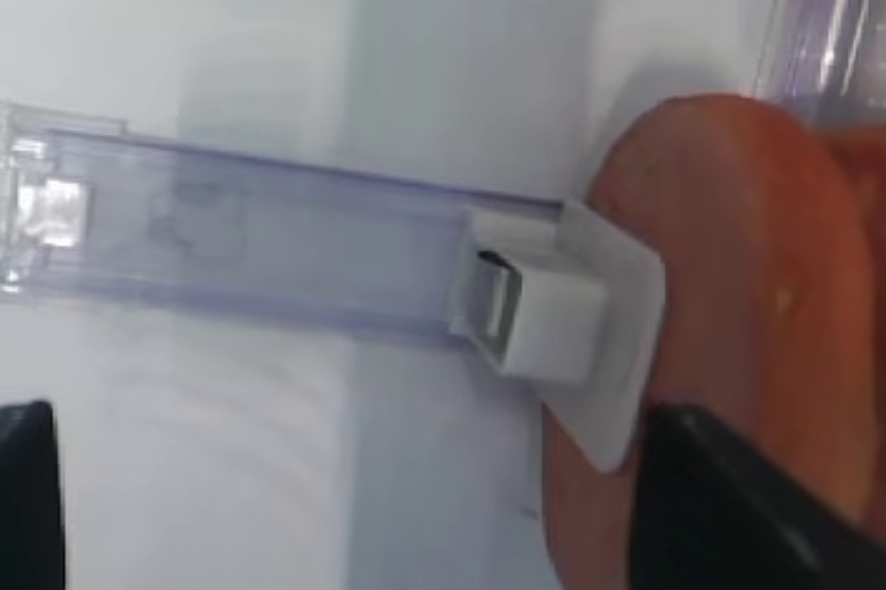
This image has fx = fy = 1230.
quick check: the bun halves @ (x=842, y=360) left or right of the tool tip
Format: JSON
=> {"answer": "right"}
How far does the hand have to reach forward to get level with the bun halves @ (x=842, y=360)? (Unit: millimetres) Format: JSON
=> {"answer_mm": 40}
